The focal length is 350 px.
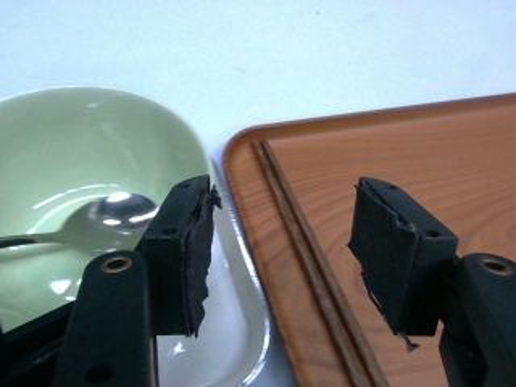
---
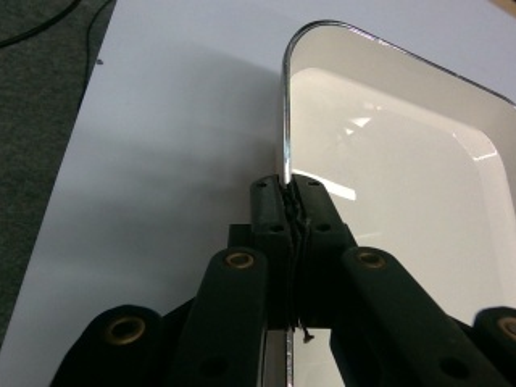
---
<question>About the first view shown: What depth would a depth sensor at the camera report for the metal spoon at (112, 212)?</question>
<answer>Close to 177mm.</answer>
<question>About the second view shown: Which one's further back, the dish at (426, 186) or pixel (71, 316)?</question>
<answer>The dish at (426, 186) is the farther one.</answer>
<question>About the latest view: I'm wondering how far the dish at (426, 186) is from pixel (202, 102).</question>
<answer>roughly 116mm</answer>
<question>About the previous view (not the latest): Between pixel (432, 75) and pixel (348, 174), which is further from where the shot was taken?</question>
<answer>It's pixel (432, 75).</answer>
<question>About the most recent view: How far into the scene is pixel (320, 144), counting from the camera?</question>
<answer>I'd estimate 158mm.</answer>
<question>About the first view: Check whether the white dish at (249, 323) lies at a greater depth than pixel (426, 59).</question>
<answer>nope</answer>
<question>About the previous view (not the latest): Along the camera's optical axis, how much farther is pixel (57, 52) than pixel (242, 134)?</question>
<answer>It's 47mm farther away.</answer>
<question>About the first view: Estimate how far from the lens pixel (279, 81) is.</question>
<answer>About 304mm from the camera.</answer>
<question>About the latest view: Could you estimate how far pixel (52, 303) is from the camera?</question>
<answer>Maybe 105mm.</answer>
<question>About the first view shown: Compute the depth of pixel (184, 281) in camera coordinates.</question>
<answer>About 76mm from the camera.</answer>
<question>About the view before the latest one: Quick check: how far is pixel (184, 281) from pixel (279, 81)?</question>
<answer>258mm or so.</answer>
